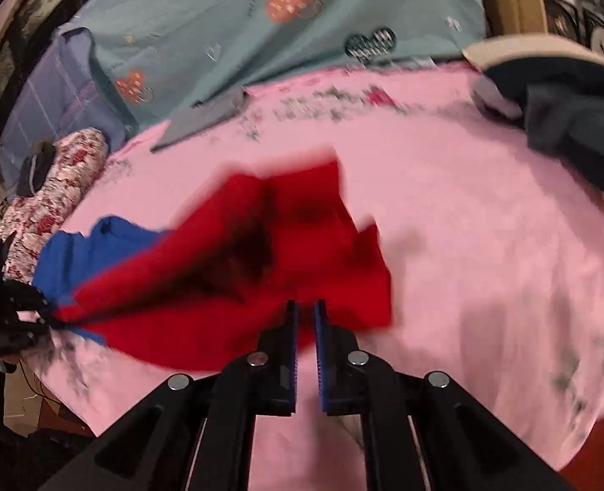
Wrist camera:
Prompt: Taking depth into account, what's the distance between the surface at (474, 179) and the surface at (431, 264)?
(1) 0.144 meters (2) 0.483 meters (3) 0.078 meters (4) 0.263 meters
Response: (1) 0.144 meters

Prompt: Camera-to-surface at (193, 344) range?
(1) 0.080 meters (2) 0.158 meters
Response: (2) 0.158 meters

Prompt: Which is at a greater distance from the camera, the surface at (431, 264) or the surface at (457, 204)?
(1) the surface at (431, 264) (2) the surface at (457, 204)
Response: (2) the surface at (457, 204)

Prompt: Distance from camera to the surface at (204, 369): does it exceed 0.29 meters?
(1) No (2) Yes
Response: (1) No

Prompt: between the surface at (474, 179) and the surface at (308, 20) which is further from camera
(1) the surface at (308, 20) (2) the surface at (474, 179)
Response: (1) the surface at (308, 20)

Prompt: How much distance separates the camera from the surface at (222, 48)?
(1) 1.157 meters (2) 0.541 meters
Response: (2) 0.541 meters

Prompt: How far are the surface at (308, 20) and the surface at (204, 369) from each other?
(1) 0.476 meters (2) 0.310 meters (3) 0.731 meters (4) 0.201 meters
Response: (3) 0.731 meters

